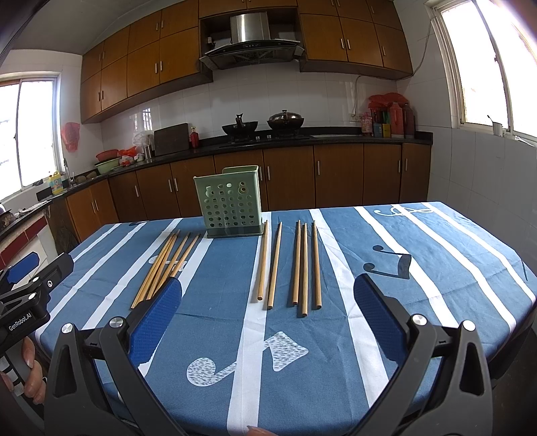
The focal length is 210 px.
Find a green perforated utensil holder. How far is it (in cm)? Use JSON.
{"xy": [230, 203], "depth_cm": 43.0}
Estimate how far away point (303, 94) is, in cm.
179.9
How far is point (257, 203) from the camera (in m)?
0.43
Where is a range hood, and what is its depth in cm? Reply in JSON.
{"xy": [252, 46], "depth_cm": 124.9}
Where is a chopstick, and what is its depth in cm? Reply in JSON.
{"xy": [278, 238], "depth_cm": 43.0}
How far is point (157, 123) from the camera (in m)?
1.91
